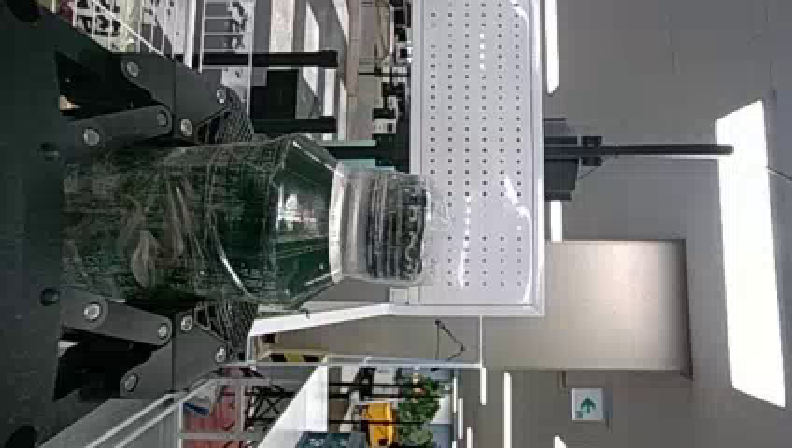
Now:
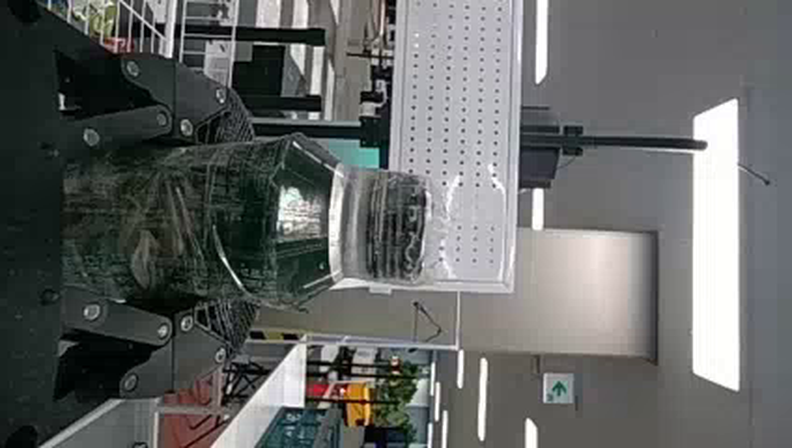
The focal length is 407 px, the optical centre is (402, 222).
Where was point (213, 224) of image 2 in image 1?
moved
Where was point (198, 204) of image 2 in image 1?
moved
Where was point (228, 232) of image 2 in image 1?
moved
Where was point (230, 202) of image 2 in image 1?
moved
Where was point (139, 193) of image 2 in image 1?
moved
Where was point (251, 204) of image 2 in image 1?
moved
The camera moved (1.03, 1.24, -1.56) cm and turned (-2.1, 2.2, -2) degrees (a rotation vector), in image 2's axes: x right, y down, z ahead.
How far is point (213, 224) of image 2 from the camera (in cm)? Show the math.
Match in image 1: it moved, so can't triangulate
Depth: about 11.7 cm
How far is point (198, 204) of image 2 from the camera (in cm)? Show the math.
Match in image 1: it moved, so can't triangulate
Depth: about 11.8 cm
